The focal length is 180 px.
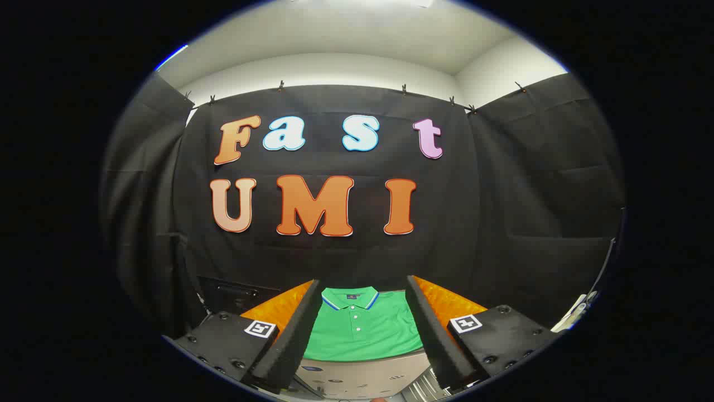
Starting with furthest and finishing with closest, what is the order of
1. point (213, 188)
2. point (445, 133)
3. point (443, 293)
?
point (445, 133) > point (213, 188) > point (443, 293)

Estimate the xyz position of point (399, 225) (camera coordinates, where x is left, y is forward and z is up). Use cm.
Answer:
(-19.6, 92.1, -12.8)

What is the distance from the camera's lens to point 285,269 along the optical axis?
2.729ft

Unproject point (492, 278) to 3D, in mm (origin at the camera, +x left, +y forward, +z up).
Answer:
(-844, 823, -555)

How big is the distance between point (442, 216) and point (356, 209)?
0.49 metres

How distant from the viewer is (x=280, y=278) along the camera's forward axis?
2.703 feet

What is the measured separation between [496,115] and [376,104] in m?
0.84

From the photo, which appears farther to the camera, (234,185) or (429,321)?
(234,185)

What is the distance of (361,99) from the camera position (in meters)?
0.93

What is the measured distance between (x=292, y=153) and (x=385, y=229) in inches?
26.09

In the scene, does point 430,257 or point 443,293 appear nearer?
point 443,293

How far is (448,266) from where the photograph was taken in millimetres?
955

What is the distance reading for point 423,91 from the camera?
1.08m

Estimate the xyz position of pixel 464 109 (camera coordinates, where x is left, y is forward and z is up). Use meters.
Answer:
(-0.815, 1.059, 0.866)

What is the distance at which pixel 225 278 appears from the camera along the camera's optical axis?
76.7cm

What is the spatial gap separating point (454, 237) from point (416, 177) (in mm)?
474

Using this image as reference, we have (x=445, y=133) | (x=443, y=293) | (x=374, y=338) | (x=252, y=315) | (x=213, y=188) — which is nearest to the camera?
(x=252, y=315)

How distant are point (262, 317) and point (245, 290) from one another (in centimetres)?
62.7

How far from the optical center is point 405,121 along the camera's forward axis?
3.144 feet

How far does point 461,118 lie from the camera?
104.2 centimetres

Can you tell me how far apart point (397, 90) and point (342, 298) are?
1.35 meters

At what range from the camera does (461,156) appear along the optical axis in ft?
3.31

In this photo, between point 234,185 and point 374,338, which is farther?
point 234,185
